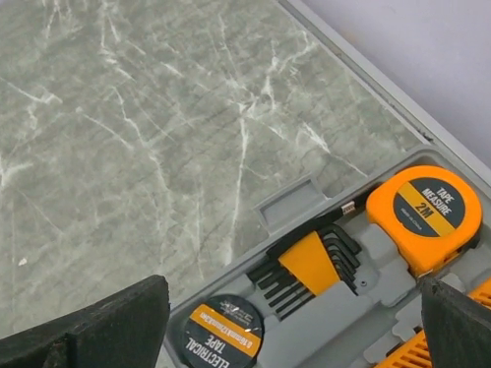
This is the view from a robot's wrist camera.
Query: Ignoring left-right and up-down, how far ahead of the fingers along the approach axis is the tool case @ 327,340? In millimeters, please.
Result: 18 mm.
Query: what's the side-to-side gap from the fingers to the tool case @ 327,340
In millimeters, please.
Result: 15 mm to the right.
